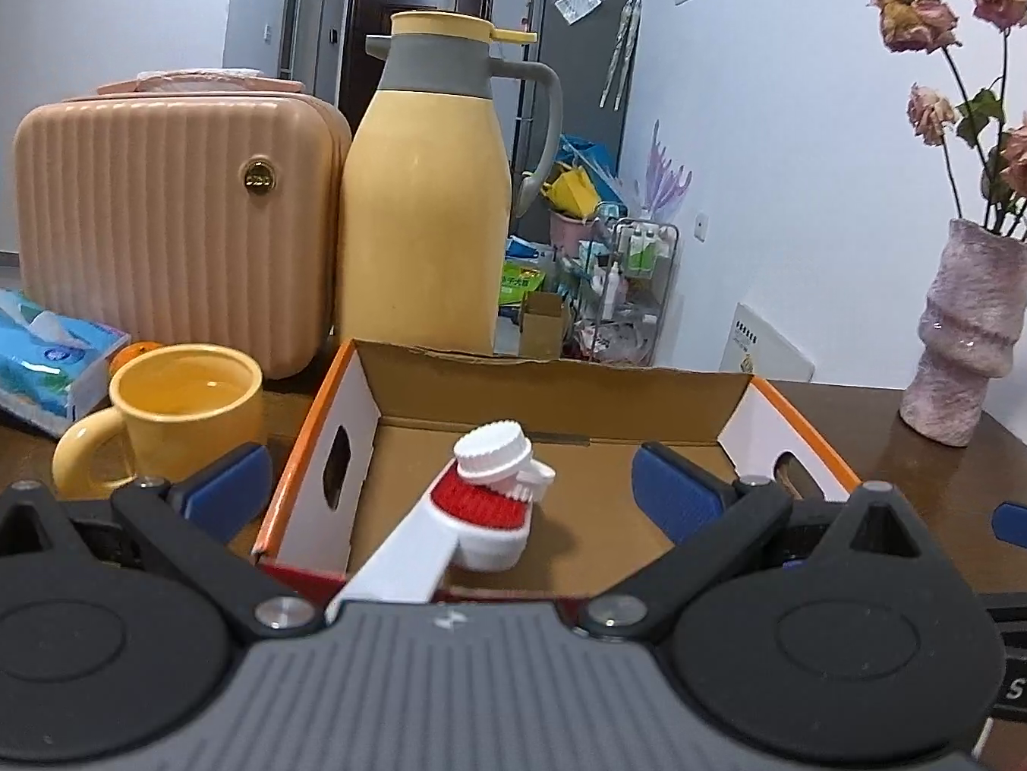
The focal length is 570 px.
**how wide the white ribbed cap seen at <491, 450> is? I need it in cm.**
3.9

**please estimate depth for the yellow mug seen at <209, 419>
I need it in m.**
0.280

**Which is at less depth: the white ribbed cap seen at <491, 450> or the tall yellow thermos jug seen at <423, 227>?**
white ribbed cap

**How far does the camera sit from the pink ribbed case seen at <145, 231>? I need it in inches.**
15.9

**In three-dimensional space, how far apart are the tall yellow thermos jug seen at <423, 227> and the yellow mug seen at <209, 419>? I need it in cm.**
20.9

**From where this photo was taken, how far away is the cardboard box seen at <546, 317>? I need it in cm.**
215.1

